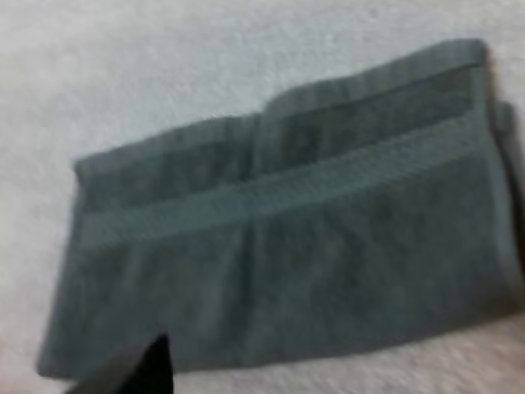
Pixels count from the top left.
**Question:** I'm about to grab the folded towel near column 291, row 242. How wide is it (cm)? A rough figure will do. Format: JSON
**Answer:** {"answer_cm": 15}

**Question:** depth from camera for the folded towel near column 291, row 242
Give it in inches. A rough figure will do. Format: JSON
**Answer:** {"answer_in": 15}

